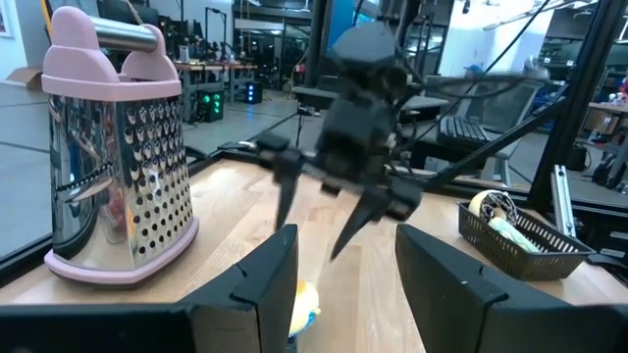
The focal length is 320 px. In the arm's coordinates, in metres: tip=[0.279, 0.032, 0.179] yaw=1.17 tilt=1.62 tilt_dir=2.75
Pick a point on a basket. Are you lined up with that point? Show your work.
Basket: at (550, 265)
Spot straight below the gripper: below the picture
Gap right in the picture ≈ 0.317 m
Gap up in the picture ≈ 0.267 m
Picture right, in the arm's axes = (cos(yaw), sin(yaw)) = (cos(1.17), sin(1.17)) = (0.390, 0.921)
Picture up, in the arm's axes = (-sin(yaw), cos(yaw)) = (-0.921, 0.390)
Move = gap right × picture right + gap up × picture up = 0.317 × (0.390, 0.921) + 0.267 × (-0.921, 0.390) = (-0.122, 0.396) m
New position = tip + move = (0.279, 0.032) + (-0.122, 0.396) = (0.157, 0.428) m
Distance to move = √((-0.122)² + 0.396²) = 0.414 m
Lined up (within 0.02 m)? 0.414 ≥ 0.02, so no
